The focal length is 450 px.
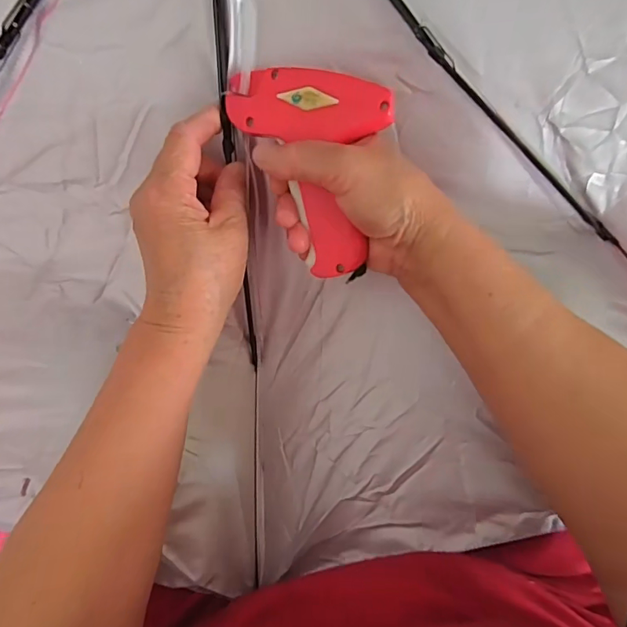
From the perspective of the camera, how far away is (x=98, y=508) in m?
0.234

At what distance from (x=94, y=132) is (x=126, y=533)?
0.251m

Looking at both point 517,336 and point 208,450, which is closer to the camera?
point 517,336

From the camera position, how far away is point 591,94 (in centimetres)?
26.3

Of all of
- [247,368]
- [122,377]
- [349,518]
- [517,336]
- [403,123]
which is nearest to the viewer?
[517,336]

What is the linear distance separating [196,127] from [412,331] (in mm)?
197

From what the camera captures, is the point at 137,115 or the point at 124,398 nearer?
the point at 124,398

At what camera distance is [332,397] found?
1.125ft

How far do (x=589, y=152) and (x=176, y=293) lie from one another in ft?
0.876

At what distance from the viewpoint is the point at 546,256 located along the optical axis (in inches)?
12.06

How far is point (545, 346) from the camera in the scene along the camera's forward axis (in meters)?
0.230

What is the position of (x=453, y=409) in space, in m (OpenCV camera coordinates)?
(0.098, 0.068, 0.316)

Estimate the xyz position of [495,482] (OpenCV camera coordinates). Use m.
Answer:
(0.123, 0.114, 0.302)

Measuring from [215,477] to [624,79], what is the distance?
37.1 centimetres

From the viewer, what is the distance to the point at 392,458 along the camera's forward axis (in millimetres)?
322

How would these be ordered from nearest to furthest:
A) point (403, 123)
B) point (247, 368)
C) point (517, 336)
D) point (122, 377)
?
point (517, 336)
point (122, 377)
point (403, 123)
point (247, 368)

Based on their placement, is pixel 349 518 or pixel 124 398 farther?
pixel 349 518

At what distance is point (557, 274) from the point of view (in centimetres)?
30.3

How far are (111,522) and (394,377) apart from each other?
0.201m

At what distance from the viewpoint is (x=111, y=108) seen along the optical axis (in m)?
0.293

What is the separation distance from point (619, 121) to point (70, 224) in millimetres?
365

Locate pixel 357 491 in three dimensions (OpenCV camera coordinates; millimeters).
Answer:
(32, 129, 326)

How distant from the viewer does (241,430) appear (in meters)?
0.358
